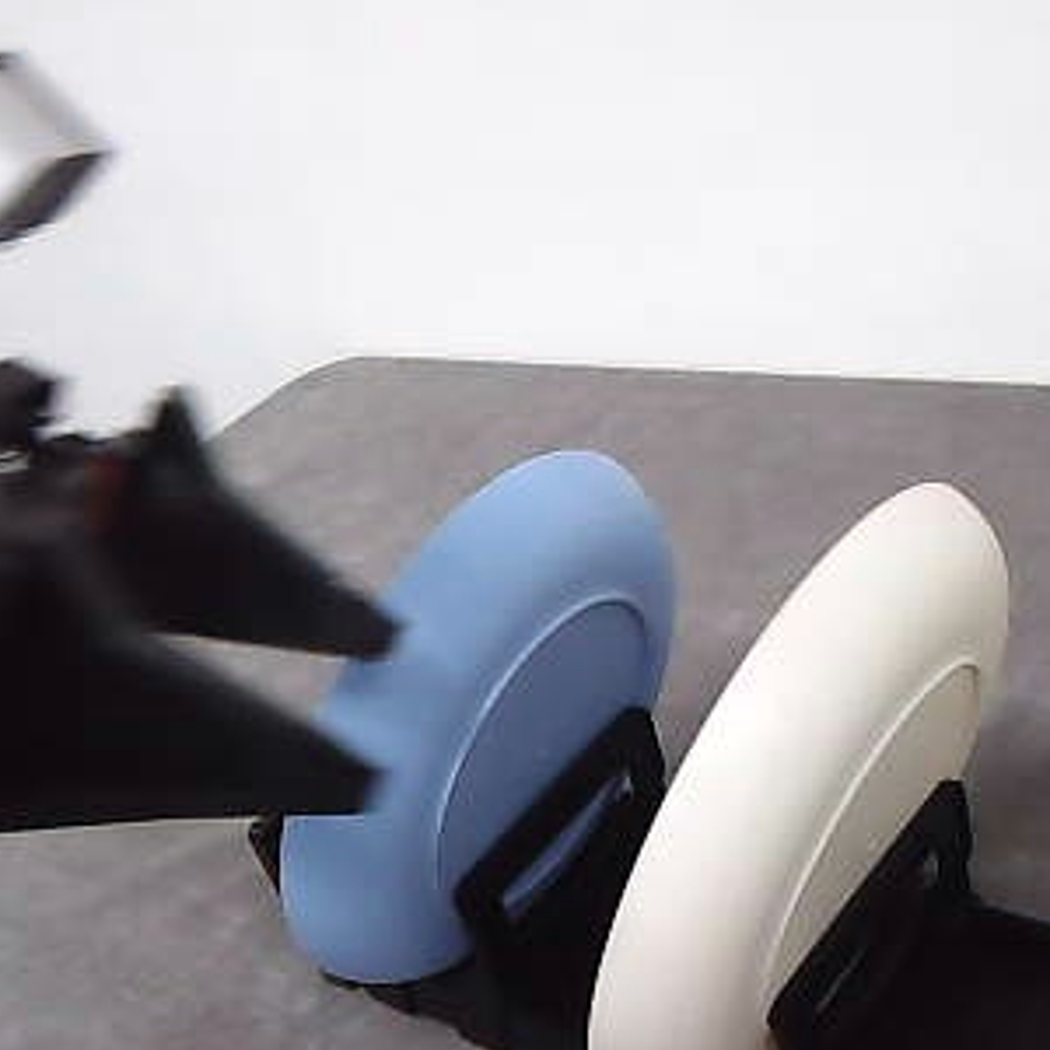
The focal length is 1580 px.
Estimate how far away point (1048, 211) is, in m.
0.762
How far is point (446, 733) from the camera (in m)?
0.471
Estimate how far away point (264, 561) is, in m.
0.411
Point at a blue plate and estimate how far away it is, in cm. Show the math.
Pixel: (526, 607)
Opposite edges: (301, 943), (637, 486)
Size in pixels = sqrt((637 - 301)**2 + (943 - 486)**2) = 567 px
Real size ~ 18.5 cm
Depth = focal length * real size / size in pixels = 1580 * 18.5 / 567 = 51.6 cm
